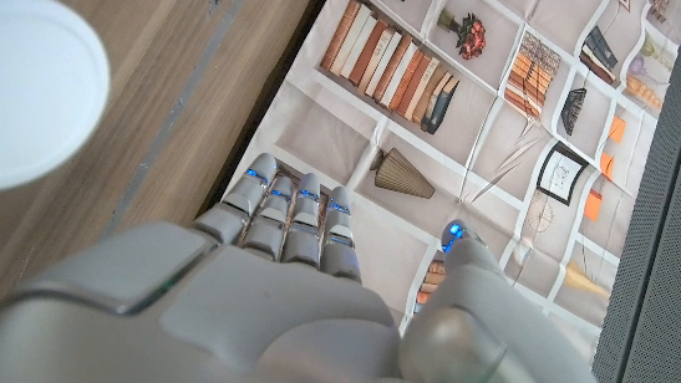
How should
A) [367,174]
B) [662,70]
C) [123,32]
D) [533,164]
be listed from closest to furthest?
[123,32] → [367,174] → [533,164] → [662,70]

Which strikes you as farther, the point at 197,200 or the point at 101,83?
the point at 197,200

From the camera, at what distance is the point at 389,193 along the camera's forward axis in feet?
1.730

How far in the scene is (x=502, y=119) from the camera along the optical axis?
566 millimetres

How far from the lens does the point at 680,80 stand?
1.155 meters

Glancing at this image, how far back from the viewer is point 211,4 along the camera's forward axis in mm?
241

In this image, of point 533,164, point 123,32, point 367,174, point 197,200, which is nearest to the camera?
point 123,32

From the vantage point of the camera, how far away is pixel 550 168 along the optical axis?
0.585m

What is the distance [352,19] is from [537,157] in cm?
46.6

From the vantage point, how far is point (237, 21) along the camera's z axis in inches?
11.71

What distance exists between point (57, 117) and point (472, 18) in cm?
69.2

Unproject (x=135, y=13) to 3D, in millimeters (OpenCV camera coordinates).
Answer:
(-123, -99, 175)

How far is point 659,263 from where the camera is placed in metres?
1.012

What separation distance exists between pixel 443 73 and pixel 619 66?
1.574 ft

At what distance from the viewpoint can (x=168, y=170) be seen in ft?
1.005

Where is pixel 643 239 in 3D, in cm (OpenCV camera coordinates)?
(124.5, 18.2, 106.6)

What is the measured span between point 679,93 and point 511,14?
1.255m

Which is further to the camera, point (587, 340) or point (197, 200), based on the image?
point (587, 340)

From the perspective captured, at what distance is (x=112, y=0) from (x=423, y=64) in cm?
49.5

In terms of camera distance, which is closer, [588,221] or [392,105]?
[392,105]

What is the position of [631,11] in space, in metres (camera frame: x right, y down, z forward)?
(0.714, -0.407, 0.646)

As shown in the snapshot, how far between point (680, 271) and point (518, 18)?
3.725ft

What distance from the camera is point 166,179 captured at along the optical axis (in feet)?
1.019
